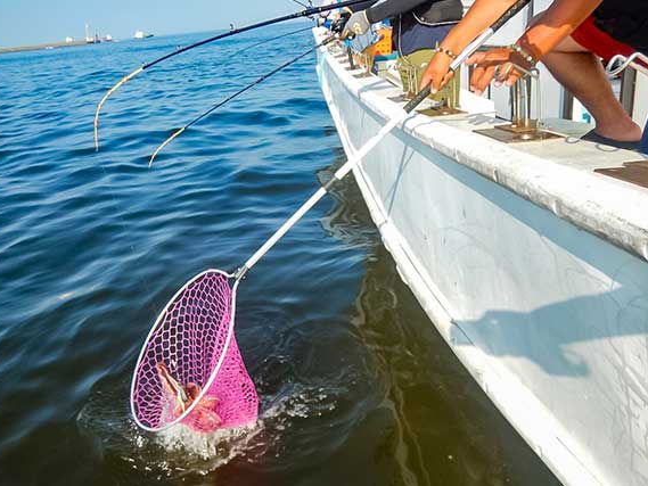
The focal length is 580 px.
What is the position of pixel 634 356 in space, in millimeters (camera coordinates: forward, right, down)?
(1623, 851, 312)

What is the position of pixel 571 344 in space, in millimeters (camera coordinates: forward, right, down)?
(1945, 813, 334)

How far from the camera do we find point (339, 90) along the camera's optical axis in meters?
6.39

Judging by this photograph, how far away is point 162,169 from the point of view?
8493mm

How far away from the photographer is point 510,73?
2.28 m

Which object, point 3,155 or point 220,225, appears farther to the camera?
point 3,155

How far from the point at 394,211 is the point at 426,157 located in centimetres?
109

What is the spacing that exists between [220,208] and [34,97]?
57.2 ft

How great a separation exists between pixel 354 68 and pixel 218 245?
221cm

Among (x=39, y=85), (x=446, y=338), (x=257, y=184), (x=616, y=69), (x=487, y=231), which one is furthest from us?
(x=39, y=85)

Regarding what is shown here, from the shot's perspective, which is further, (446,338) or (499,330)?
(446,338)

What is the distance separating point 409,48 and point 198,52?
39.8 metres

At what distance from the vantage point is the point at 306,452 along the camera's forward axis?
2887 millimetres

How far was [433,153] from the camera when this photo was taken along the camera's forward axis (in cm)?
280

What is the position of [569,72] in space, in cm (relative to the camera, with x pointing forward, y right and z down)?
(272, 113, -79)

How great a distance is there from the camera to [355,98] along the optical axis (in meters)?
4.79

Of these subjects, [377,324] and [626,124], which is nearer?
[626,124]

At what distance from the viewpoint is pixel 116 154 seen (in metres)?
9.62

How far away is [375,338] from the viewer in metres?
3.76

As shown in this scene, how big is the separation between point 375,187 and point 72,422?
2740 millimetres

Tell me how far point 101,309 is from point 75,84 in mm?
22661

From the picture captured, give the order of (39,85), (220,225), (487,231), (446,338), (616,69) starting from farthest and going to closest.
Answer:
(39,85), (220,225), (446,338), (487,231), (616,69)

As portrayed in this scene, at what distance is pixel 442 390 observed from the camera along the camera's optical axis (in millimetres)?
3165
